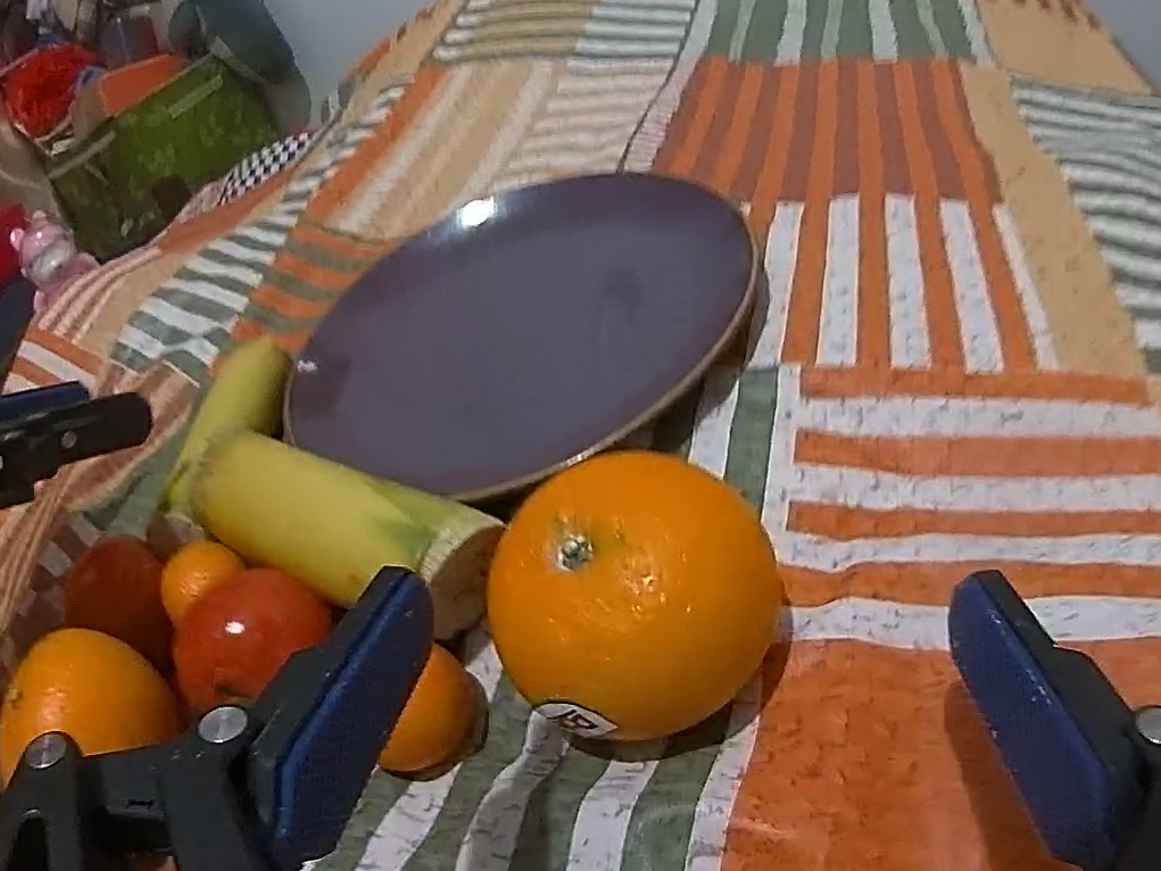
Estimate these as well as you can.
Jaw opening for the large orange near column 633, row 591, in cm? -> Close to 6.0 cm.
The dark purple plate near column 538, row 323 to the red tomato-like fruit near column 251, row 631, how far, in cm? -> Just about 16.1 cm.
I'm trying to tell which is farther from the camera, the dark purple plate near column 538, row 323 or the large orange near column 633, row 591. -> My answer is the dark purple plate.
what is distance of the red tomato-like fruit near column 251, row 631 to the camera
I need it in cm. -> Roughly 13.9 cm from the viewpoint.
